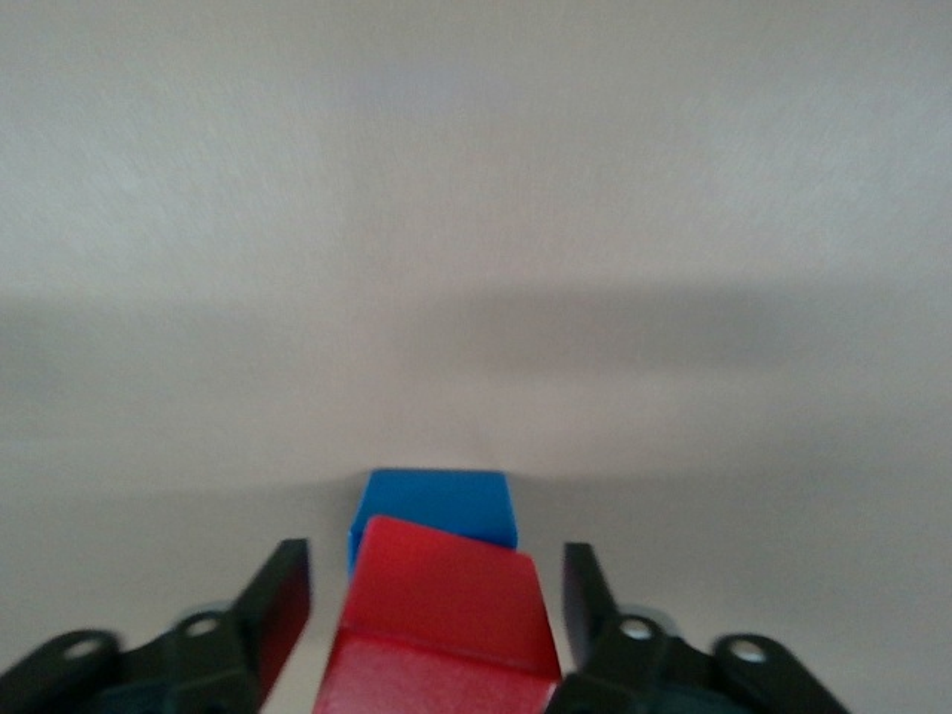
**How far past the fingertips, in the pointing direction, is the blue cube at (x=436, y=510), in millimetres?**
24 mm.

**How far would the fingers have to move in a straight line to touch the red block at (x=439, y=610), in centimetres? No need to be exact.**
3 cm.

